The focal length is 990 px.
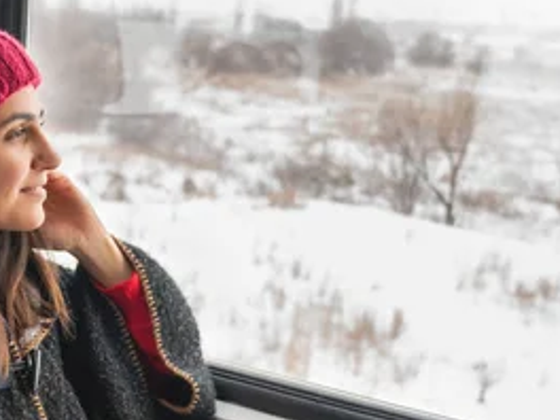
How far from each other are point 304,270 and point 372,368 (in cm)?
20

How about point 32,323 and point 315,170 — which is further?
point 315,170

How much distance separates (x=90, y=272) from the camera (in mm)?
1581

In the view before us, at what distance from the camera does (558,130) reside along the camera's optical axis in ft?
4.87

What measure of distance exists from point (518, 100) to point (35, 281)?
772 mm

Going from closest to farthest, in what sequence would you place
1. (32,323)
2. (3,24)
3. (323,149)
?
(32,323), (323,149), (3,24)

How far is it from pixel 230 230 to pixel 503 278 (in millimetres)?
497

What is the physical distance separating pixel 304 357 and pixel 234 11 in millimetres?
611

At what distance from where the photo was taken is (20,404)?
1342 millimetres

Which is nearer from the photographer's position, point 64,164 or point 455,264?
point 455,264

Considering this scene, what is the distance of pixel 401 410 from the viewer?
5.31 feet

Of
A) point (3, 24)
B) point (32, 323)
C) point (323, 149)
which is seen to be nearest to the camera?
point (32, 323)

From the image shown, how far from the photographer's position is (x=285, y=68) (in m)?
1.69

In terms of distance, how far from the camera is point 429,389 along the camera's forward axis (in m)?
1.62

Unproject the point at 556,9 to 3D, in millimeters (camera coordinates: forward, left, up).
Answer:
(1478, -392, 284)

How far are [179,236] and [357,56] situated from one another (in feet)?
1.60

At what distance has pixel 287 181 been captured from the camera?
1713 millimetres

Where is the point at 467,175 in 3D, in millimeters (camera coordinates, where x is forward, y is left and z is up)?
(1559, -286, 52)

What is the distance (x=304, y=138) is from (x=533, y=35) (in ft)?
1.32

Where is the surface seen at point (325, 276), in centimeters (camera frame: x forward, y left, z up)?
(170, -8, -11)

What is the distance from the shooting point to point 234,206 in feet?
5.82

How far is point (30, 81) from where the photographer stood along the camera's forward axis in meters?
1.34

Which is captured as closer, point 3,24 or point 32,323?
point 32,323
